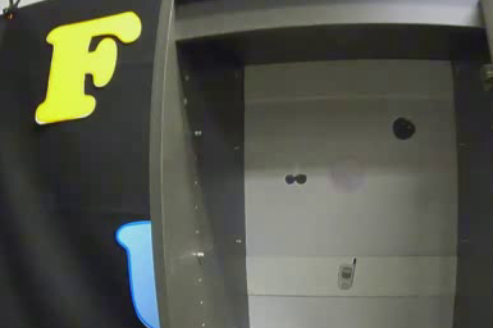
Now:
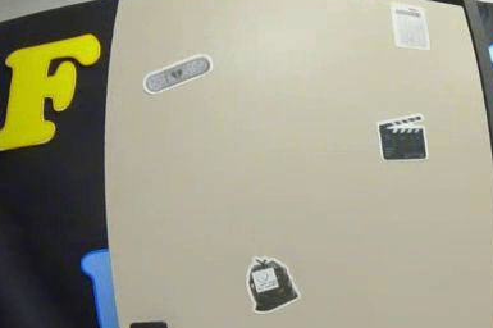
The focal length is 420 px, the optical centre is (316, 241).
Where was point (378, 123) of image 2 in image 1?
moved
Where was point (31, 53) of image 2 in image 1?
[72, 30]
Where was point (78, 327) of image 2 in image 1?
[112, 297]
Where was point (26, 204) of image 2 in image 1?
[65, 177]
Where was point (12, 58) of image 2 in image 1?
[53, 35]
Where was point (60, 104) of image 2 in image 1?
[101, 80]
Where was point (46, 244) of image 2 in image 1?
[84, 215]
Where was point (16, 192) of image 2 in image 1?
[55, 165]
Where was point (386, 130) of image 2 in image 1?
moved
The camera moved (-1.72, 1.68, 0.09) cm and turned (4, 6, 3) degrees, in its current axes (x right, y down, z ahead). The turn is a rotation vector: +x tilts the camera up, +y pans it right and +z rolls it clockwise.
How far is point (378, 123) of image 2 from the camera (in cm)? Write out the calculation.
In image 1: it moved, so can't triangulate
Estimated depth: about 34.3 cm
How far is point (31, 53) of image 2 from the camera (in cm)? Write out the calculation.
In image 1: (72, 30)
Lens distortion: too large to triangulate
Estimated depth: about 74.4 cm
